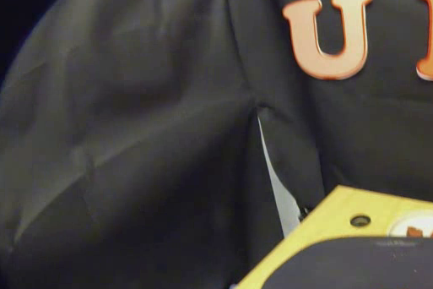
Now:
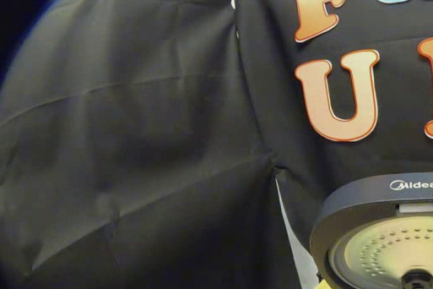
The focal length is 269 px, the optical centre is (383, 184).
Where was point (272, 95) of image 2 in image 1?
[257, 35]
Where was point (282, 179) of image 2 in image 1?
[264, 118]
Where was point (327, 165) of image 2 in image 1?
[313, 103]
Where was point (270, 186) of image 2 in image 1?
[252, 125]
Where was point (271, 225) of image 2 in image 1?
[252, 165]
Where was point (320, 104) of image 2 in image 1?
[307, 41]
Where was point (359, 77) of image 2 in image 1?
[350, 14]
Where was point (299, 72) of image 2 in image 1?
[287, 11]
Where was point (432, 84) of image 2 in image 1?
[428, 23]
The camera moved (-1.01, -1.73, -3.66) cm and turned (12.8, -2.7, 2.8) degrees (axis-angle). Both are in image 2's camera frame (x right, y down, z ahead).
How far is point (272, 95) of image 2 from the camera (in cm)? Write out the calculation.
Same point in image 1: (257, 35)
Lens distortion: too large to triangulate
Depth: about 94.0 cm
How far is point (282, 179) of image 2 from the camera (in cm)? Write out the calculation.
Same point in image 1: (264, 118)
Lens distortion: too large to triangulate
Depth: about 107.4 cm
